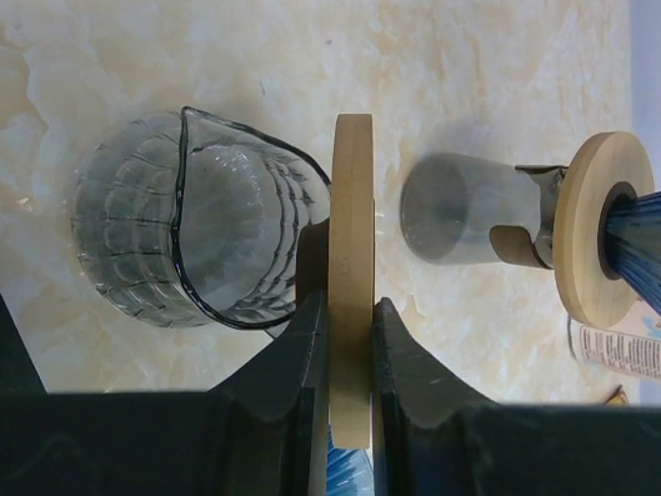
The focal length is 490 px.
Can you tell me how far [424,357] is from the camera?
3.66 inches

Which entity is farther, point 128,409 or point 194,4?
point 194,4

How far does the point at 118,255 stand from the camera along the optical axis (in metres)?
0.23

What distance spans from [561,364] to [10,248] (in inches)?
22.15

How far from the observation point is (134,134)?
0.805ft

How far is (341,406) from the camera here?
0.414ft

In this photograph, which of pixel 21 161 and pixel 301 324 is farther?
pixel 21 161

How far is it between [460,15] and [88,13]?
0.933ft

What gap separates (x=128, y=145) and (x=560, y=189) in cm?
24.0

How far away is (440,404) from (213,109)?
24.0cm

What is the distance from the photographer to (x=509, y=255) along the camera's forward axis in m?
0.32

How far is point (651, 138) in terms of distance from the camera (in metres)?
0.63

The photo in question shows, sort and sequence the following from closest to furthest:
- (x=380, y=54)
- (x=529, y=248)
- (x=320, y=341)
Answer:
(x=320, y=341)
(x=529, y=248)
(x=380, y=54)

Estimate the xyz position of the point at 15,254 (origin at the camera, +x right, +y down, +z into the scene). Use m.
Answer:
(-0.143, 0.003, 0.224)

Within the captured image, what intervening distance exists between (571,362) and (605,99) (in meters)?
0.32

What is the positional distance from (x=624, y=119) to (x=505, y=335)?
1.135ft

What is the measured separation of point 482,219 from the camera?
1.067ft

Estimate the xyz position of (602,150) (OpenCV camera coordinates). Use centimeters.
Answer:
(15.4, -5.5, 26.8)

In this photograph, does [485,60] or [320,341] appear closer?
[320,341]

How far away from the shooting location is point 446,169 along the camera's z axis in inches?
14.51

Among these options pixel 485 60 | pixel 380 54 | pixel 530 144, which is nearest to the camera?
pixel 380 54

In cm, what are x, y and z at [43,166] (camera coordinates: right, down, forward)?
(-13.2, -3.7, 22.6)

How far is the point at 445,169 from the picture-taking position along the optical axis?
1.211 feet
